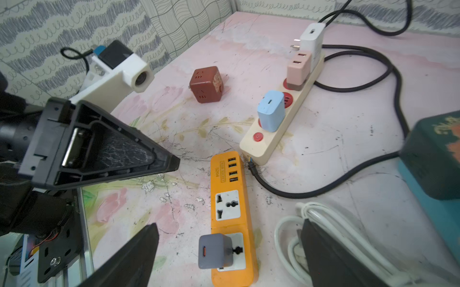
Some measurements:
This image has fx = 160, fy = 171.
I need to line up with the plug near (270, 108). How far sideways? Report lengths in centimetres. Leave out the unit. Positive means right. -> 5.9
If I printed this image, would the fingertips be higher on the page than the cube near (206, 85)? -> no
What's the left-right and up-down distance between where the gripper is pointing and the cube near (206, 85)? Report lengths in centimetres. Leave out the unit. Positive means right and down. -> -4.7, -3.3
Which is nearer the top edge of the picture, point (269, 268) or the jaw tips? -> the jaw tips
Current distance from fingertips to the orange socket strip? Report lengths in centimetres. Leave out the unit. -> 15.3
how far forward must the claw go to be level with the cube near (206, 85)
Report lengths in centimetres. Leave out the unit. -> 29.6
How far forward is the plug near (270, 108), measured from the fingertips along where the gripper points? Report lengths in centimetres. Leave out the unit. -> 16.0
